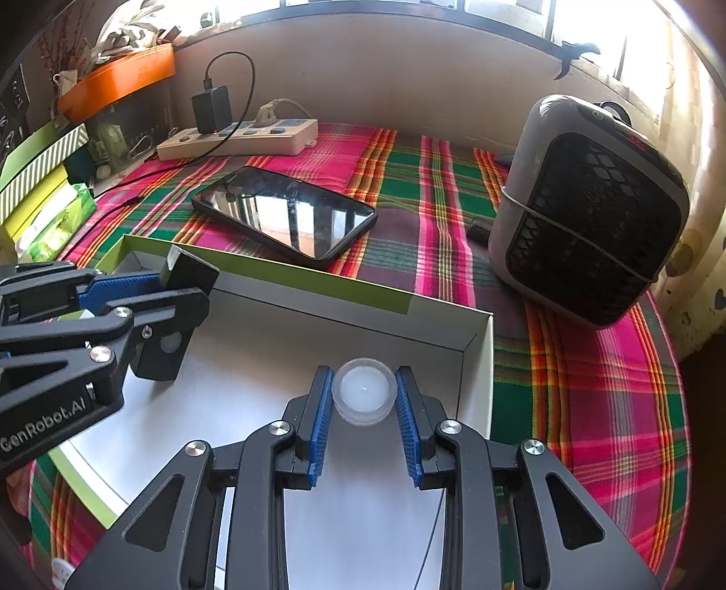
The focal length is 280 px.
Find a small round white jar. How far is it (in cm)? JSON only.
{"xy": [363, 397], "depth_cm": 10.8}
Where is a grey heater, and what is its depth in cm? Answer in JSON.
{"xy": [590, 213], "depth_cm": 10.2}
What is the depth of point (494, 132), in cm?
33.1
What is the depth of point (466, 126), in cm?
33.9
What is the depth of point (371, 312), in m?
0.134
